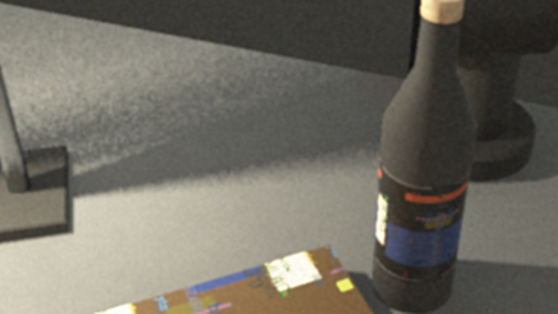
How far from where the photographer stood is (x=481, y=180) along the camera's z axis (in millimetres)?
892

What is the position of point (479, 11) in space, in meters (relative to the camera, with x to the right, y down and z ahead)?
(0.191, -0.139, 0.788)

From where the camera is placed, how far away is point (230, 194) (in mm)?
892

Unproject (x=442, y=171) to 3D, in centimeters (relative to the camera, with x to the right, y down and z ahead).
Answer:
(12.9, 1.1, 65.3)

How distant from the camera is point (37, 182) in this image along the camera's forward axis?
89.1 cm

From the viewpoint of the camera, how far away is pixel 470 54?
82.7 cm

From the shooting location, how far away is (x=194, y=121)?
3.272 feet

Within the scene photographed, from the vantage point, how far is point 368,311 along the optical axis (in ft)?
2.351

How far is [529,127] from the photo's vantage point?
3.009 feet

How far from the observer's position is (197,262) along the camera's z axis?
814mm

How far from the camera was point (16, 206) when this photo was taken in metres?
0.862
